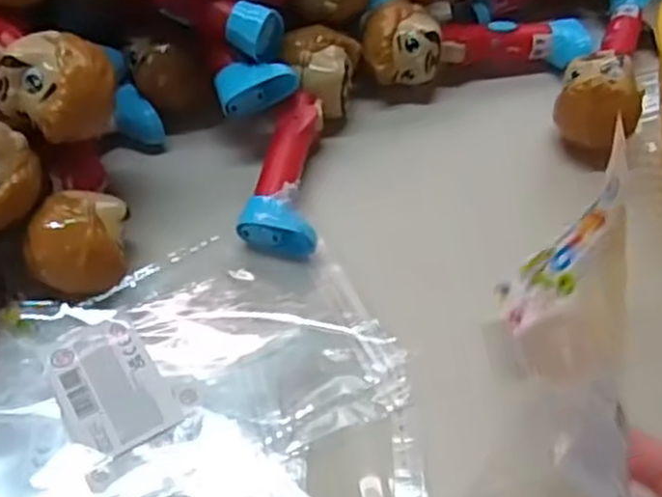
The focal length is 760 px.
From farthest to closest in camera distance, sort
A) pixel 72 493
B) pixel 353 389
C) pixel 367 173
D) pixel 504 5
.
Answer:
pixel 504 5, pixel 367 173, pixel 353 389, pixel 72 493

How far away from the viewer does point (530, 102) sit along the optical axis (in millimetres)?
418

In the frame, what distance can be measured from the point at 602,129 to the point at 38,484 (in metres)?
0.305

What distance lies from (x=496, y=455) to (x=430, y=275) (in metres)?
0.092

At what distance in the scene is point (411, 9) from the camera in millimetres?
409

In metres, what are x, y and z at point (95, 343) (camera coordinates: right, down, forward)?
(-0.101, 0.042, 0.334)

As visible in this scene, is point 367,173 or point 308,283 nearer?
point 308,283

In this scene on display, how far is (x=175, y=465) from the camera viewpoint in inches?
12.15

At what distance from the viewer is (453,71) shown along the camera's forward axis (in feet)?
1.419

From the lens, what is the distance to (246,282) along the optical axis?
36.2 centimetres

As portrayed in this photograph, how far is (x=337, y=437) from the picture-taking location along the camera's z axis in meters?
0.320

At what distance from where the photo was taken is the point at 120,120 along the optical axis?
0.400 metres

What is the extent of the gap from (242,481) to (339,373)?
0.063 meters

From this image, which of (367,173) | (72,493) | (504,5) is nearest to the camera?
(72,493)

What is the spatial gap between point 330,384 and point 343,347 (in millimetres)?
18

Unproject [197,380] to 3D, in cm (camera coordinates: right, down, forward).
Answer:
(-5.7, 5.7, 32.9)

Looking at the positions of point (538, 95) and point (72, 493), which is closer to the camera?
point (72, 493)

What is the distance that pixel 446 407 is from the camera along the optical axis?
322mm

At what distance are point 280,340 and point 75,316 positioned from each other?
0.091 m

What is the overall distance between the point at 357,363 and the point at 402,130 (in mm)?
141

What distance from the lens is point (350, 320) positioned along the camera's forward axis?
34.8 cm

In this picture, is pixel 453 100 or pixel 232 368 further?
pixel 453 100

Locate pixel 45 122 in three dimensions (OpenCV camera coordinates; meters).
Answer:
(-0.115, -0.051, 0.321)
